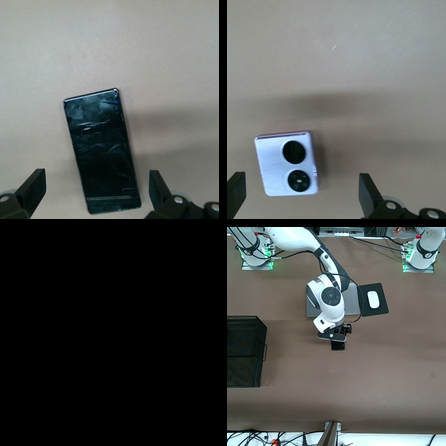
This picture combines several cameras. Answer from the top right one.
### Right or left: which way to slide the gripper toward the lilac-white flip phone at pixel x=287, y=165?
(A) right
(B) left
B

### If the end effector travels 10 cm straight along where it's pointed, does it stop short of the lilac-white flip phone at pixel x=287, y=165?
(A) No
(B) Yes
A

